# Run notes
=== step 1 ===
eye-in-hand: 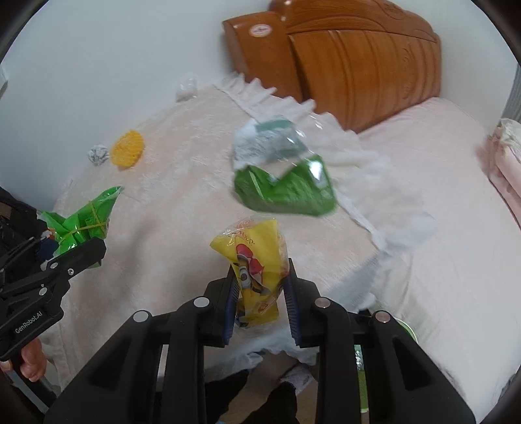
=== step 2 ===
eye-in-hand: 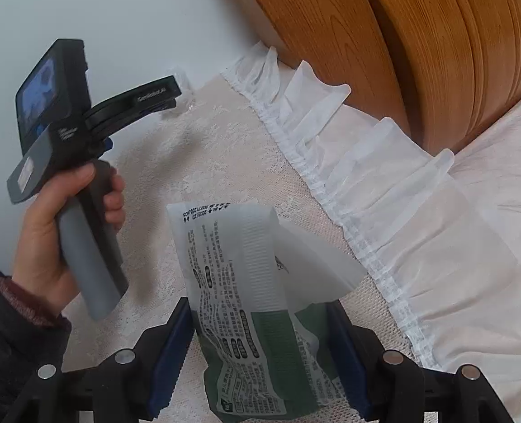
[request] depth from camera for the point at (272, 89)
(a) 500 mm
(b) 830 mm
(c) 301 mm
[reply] (c) 301 mm
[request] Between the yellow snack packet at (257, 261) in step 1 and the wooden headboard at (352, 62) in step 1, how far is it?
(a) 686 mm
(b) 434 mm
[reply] (a) 686 mm
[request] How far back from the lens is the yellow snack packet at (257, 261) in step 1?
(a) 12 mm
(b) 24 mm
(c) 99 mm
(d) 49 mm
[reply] (c) 99 mm
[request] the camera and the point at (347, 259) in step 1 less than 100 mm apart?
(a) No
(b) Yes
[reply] (a) No
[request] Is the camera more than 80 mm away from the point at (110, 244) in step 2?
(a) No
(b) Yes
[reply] (b) Yes
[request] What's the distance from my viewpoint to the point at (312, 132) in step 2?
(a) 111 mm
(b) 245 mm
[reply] (b) 245 mm
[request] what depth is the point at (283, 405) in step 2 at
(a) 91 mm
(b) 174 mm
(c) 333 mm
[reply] (a) 91 mm
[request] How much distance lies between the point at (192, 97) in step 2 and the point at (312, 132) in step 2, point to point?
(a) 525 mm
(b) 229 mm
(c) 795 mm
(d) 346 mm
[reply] (b) 229 mm
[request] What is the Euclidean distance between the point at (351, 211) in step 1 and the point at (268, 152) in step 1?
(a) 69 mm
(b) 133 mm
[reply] (b) 133 mm
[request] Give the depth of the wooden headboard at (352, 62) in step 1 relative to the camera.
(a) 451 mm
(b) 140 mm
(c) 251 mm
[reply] (a) 451 mm
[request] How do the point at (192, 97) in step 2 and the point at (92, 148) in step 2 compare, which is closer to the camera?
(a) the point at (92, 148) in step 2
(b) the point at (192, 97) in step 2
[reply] (a) the point at (92, 148) in step 2
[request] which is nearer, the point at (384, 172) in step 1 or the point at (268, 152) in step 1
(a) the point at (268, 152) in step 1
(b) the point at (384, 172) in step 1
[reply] (b) the point at (384, 172) in step 1
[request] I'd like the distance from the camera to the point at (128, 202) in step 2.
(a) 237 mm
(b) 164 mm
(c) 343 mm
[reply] (c) 343 mm
